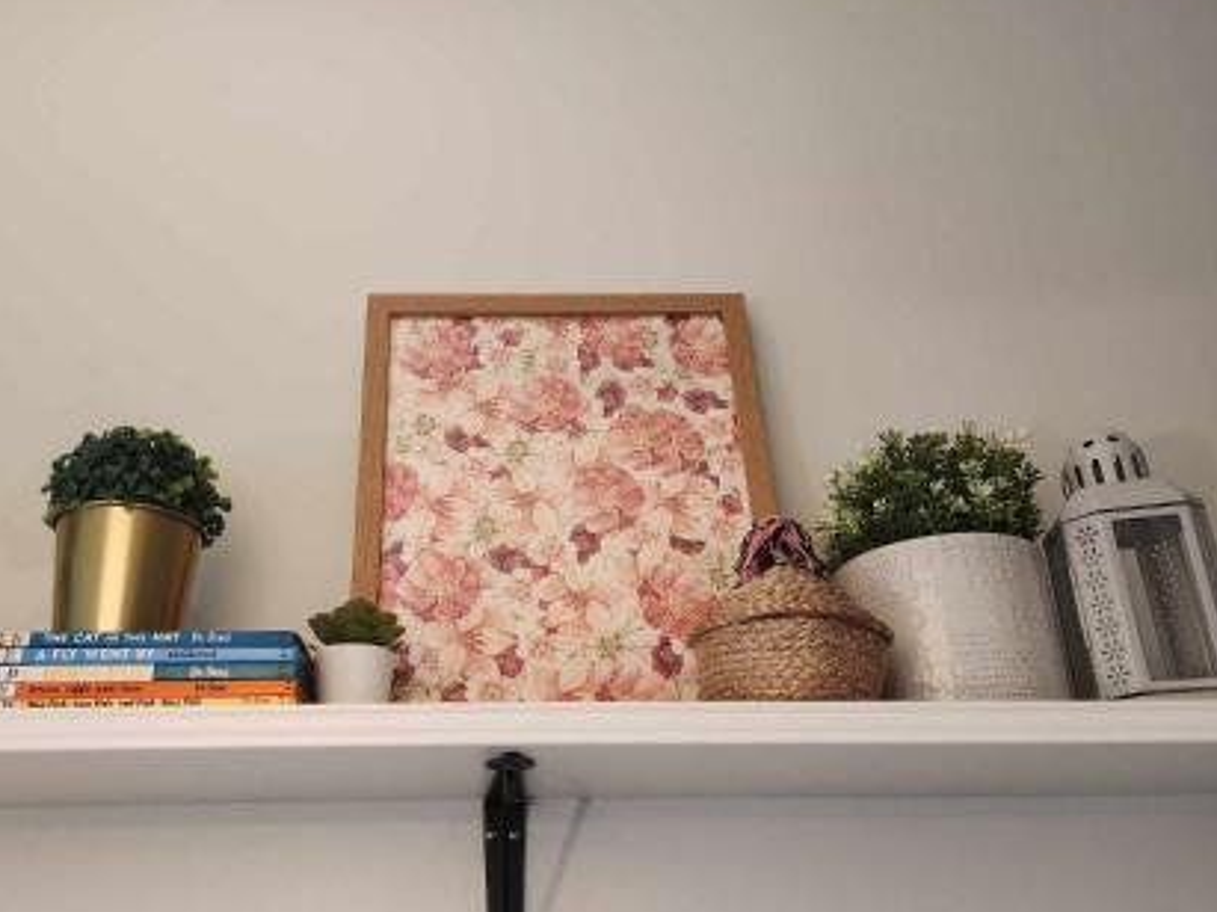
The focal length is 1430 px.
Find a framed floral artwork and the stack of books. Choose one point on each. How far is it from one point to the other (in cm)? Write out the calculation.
Framed floral artwork: pixel (555, 487), depth ≈ 101.7 cm
Stack of books: pixel (102, 667), depth ≈ 83.6 cm
Gap across the image ≈ 29.3 cm
Depth gap = 101.7 − 83.6 = 18.1 cm
Distance = √(gap across the image² + depth gap²) = √(29.3² + 18.1²) = 34.4 cm
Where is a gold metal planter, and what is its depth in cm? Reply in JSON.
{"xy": [122, 567], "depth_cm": 89.2}
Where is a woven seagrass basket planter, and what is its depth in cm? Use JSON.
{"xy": [789, 644], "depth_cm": 83.6}
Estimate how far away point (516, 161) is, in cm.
117.1
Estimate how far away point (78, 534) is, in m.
0.905
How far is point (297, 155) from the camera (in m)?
1.167
